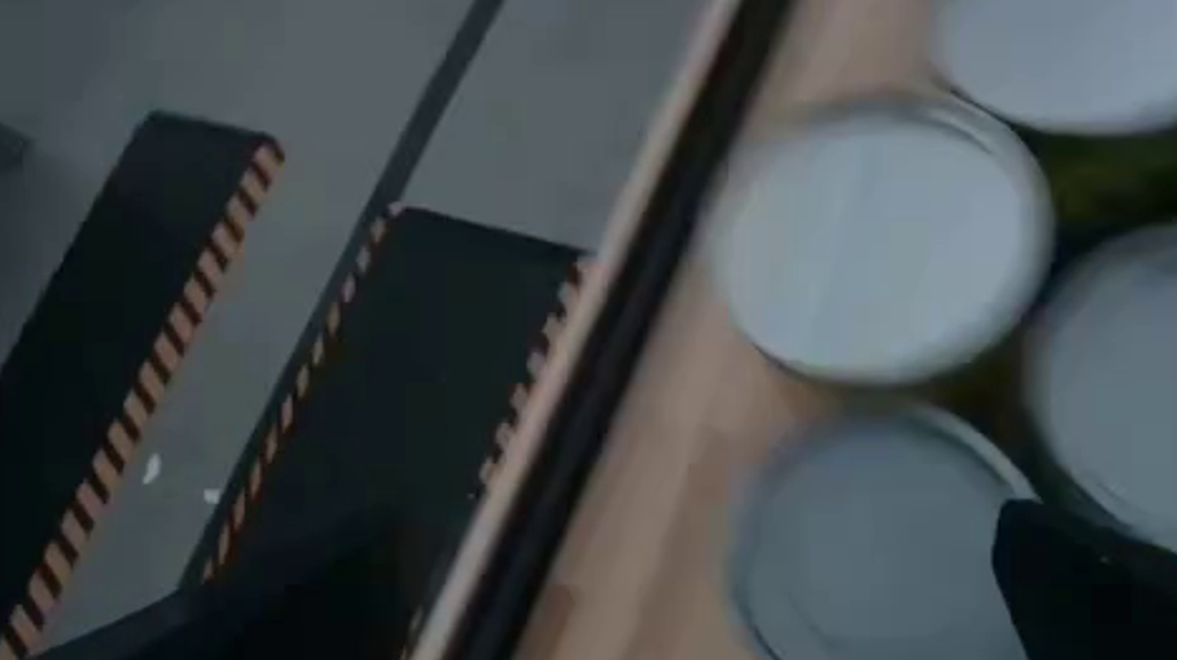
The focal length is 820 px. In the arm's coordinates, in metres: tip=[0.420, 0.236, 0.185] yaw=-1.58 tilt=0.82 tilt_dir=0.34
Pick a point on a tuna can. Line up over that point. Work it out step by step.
Tuna can: pixel (863, 595)
Spot straight below the gripper: (812, 609)
Error right in the image ≈ 0.010 m
Error up in the image ≈ 0.003 m
Image right, in the arm's axes = (cos(yaw), sin(yaw)) = (cos(-1.58), sin(-1.58)) = (-0.009, -1.000)
Image up, in the arm's axes = (-sin(yaw), cos(yaw)) = (1.000, -0.009)
Move = error right × image right + error up × image up = 0.010 × (-0.009, -1.000) + 0.003 × (1.000, -0.009) = (0.003, -0.010) m
Target = tip + move = (0.420, 0.236) + (0.003, -0.010) = (0.423, 0.226) m
Length of the move = √(0.003² + (-0.010)²) = 0.010 m
Already lined up (within 0.02 m)? 0.010 < 0.02, so yes
